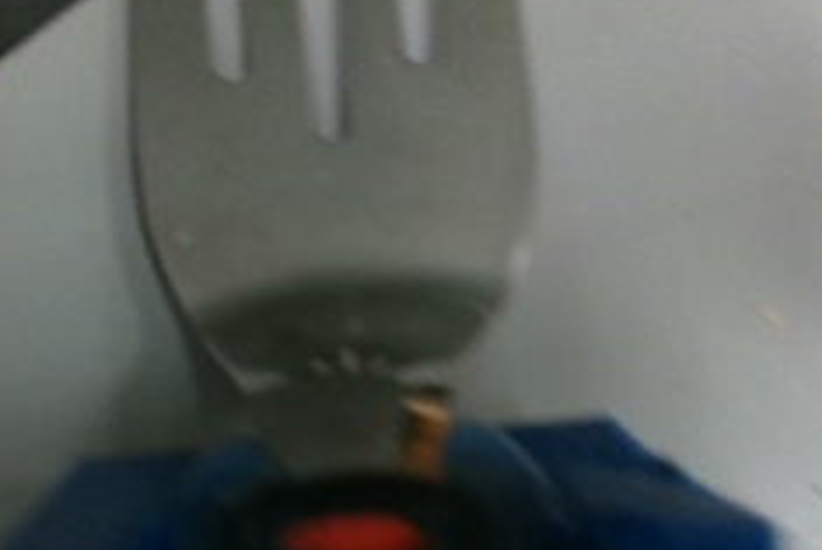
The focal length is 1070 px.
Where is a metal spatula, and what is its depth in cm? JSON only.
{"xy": [337, 138], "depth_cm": 11.4}
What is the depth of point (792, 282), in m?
0.11
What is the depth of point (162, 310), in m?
0.11
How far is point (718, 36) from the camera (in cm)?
11.7
